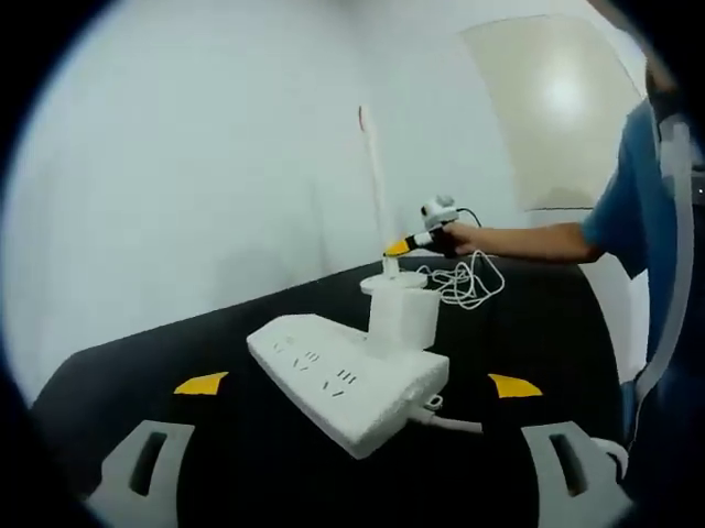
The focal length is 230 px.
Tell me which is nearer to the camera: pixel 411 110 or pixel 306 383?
pixel 306 383

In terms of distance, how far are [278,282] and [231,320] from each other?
0.237 meters

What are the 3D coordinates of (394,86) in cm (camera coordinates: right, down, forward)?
(15.1, -76.0, 73.1)

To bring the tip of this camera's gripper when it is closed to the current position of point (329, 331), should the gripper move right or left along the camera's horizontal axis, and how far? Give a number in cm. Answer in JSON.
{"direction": "left", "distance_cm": 2.5}

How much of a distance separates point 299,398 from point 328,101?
2.955 feet

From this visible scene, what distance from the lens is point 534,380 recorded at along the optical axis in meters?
0.133

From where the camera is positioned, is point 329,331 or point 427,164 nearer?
point 329,331

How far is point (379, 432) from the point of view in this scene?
11.6 cm

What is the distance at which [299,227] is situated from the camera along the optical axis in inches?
25.77

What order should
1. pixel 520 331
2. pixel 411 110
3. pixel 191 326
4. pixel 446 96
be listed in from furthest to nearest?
pixel 411 110, pixel 446 96, pixel 191 326, pixel 520 331

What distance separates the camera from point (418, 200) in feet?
2.726

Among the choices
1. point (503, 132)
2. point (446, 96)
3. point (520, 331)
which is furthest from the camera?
point (446, 96)

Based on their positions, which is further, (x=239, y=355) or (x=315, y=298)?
(x=315, y=298)

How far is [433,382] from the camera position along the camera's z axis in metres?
0.151

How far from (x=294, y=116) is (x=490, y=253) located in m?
0.686

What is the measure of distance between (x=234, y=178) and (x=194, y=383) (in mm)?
571

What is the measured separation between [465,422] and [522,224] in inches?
26.69

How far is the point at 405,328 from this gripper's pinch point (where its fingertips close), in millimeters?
62

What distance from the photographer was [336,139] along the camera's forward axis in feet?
2.388

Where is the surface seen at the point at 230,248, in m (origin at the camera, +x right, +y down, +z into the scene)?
(-0.317, -0.057, 0.519)

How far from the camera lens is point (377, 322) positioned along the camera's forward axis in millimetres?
178

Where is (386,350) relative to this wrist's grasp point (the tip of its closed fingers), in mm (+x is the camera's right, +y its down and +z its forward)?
(24, 10, 46)

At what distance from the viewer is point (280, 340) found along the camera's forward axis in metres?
0.222

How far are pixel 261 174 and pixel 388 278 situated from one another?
1.428 feet

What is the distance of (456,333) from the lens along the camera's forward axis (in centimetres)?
24.6

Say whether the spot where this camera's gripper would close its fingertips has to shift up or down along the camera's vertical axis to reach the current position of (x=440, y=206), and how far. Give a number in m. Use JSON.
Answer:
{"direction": "up", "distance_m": 0.190}

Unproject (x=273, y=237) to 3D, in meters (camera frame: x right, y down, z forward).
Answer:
(-0.229, -0.092, 0.601)
